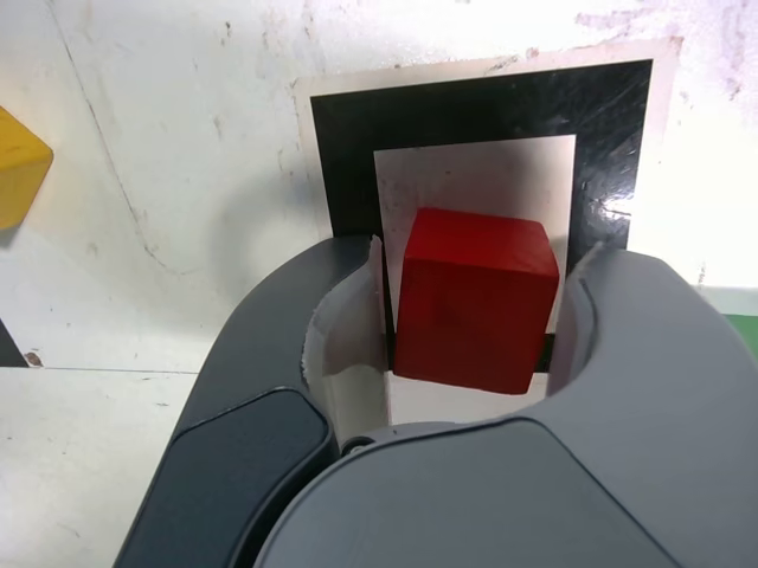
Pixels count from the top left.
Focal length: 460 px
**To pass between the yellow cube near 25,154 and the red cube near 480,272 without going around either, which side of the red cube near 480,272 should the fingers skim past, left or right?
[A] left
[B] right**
[A]

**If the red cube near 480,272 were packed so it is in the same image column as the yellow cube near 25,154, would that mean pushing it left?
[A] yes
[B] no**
[A]

